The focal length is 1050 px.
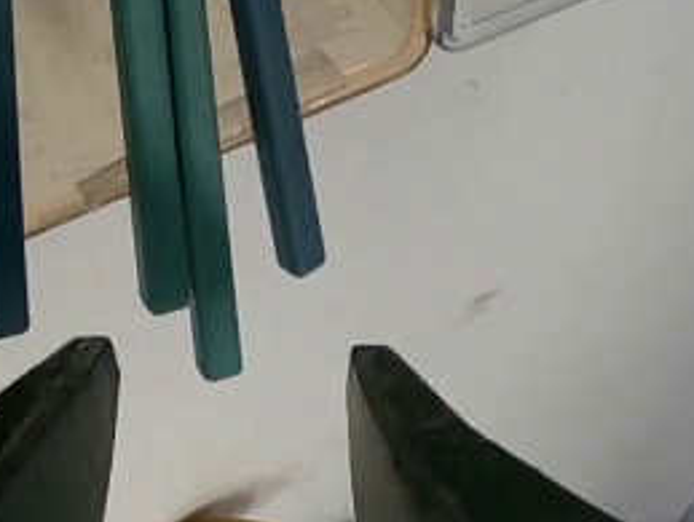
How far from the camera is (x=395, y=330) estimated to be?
1.275ft

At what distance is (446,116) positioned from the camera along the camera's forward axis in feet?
0.983

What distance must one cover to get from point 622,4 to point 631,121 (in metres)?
0.061

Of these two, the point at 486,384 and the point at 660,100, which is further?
the point at 486,384

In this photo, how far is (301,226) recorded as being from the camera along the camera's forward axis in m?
0.161

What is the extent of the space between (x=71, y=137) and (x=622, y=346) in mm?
411

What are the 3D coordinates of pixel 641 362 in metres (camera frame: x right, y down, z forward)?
(0.152, 0.053, 0.555)

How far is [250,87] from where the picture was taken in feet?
0.489

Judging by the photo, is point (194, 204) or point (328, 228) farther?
point (328, 228)

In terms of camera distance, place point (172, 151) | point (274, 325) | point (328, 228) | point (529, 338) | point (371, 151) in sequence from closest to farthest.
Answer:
point (172, 151) < point (371, 151) < point (328, 228) < point (274, 325) < point (529, 338)

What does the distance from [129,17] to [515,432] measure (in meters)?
0.445

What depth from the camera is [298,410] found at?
15.84 inches

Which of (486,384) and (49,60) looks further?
(486,384)

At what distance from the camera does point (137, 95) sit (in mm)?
142

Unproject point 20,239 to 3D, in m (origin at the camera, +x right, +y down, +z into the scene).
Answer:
(-0.047, -0.003, 0.147)

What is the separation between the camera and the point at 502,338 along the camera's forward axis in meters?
0.443

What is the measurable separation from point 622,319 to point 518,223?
0.147m

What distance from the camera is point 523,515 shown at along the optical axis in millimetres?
85

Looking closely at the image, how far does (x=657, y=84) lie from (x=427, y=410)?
10.17 inches

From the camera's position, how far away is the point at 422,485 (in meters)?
0.091

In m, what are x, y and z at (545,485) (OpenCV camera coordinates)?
(0.017, 0.020, 0.093)

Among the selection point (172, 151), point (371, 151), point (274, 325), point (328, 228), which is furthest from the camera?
point (274, 325)

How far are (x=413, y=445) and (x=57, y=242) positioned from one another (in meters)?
0.179
